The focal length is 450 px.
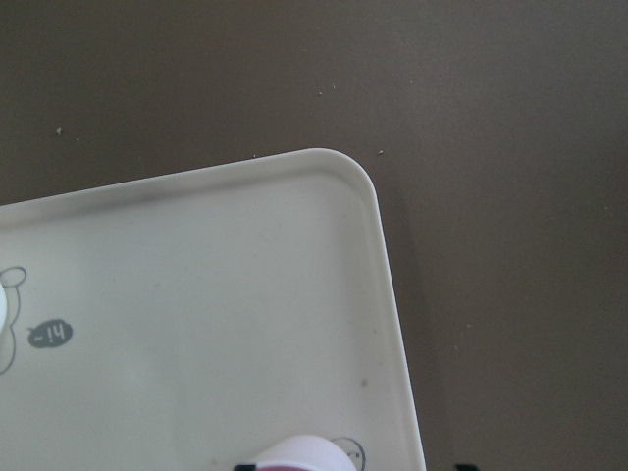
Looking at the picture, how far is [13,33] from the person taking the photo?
31.1 centimetres

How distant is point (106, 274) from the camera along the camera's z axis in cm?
27.4

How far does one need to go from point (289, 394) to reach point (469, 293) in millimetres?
114

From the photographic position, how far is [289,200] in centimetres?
26.9

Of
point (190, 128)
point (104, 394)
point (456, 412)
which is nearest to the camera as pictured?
point (456, 412)

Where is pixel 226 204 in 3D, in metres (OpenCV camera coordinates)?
(-0.054, -0.018, 0.273)

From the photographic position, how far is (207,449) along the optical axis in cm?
25.0

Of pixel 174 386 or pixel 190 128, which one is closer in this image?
pixel 174 386

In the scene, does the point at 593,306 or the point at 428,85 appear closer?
the point at 593,306

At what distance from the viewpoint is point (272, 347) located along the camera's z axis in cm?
25.6

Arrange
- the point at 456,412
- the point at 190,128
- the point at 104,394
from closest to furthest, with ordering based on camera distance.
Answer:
the point at 456,412 → the point at 104,394 → the point at 190,128

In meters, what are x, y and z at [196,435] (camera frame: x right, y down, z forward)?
(-0.066, 0.112, 0.252)

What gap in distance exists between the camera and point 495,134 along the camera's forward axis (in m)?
0.265

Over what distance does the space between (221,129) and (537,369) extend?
0.228m

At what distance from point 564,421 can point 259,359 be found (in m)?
0.164

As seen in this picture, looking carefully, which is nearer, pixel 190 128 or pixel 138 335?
pixel 138 335

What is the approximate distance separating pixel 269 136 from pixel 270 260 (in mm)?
77

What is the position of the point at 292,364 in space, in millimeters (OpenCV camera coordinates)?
(-12, 73, 253)

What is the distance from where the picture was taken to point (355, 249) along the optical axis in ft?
0.853

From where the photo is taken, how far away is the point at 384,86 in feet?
0.908

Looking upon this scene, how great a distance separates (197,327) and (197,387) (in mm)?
33

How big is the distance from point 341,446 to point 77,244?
7.74 inches

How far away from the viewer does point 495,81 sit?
270 millimetres
